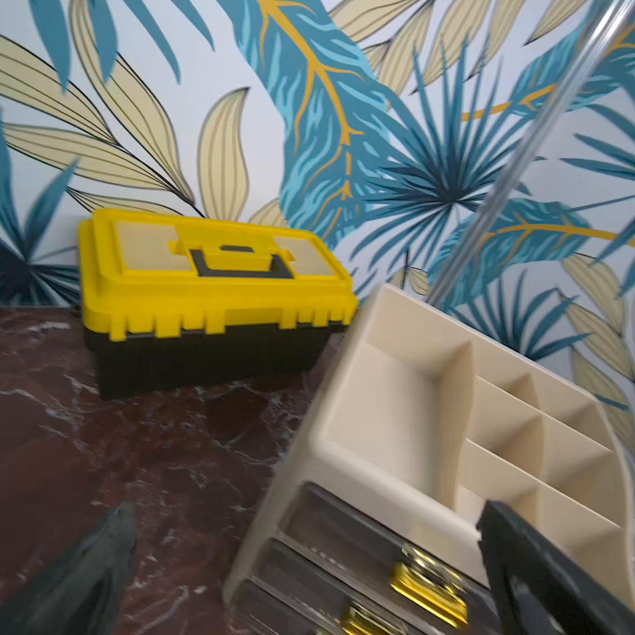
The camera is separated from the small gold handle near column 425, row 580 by 0.211 meters.
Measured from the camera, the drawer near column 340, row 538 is 0.221 meters away.
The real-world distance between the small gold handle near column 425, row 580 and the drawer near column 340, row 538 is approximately 0.053 meters.
